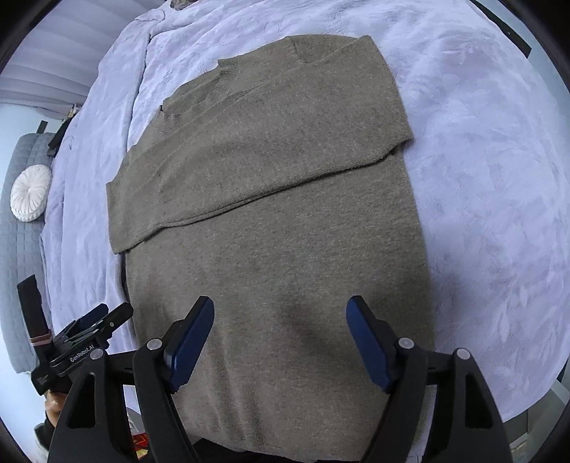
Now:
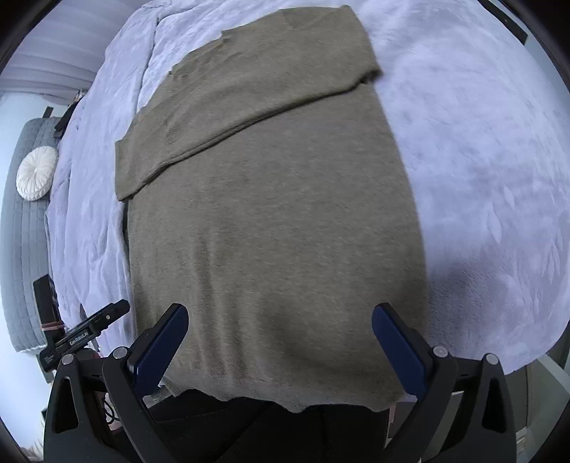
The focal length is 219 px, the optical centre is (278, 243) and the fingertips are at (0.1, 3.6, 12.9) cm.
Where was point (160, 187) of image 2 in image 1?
[158, 250]
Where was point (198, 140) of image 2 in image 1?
[197, 209]
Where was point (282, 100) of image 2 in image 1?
[296, 172]
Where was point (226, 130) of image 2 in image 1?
[229, 202]
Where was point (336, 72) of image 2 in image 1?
[360, 135]
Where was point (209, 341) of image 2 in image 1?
[225, 410]
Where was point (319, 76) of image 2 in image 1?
[340, 139]
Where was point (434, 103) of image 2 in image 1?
[469, 188]
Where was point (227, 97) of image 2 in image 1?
[228, 155]
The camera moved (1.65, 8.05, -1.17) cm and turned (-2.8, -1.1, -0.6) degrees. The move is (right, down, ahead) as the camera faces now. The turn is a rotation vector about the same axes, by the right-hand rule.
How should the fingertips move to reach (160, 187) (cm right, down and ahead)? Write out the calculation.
Same point in image 1: (158, 250)
Lens distortion: too large to triangulate
Estimated depth ≈ 28.1 cm
Right of the camera ≈ -17.4 cm
Down from the camera ≈ -8.2 cm
From the fingertips = (right, down, depth) − fingertips = (-17.4, -8.2, 28.1) − (0.1, 3.6, 12.9) = (-17.5, -11.8, 15.2) cm
Between the fingers? no
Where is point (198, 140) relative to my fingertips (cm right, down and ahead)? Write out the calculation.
Same point in image 1: (197, 209)
Lens distortion: too large to triangulate
Estimated depth ≈ 25.0 cm
Right of the camera ≈ -10.5 cm
Down from the camera ≈ -13.4 cm
From the fingertips = (right, down, depth) − fingertips = (-10.5, -13.4, 25.0) − (0.1, 3.6, 12.9) = (-10.6, -17.0, 12.1) cm
Between the fingers? no
